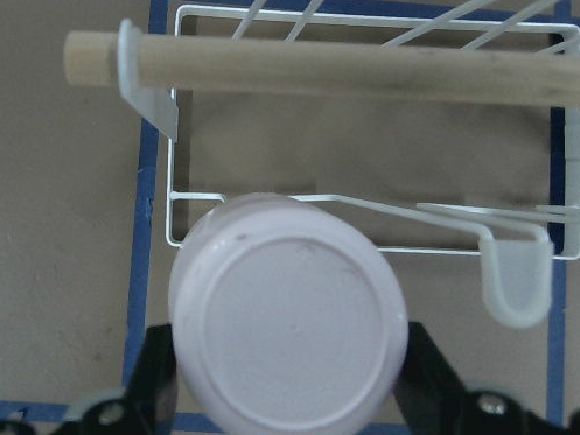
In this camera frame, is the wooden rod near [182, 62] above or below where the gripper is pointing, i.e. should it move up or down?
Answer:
up
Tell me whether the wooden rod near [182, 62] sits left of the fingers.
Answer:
yep
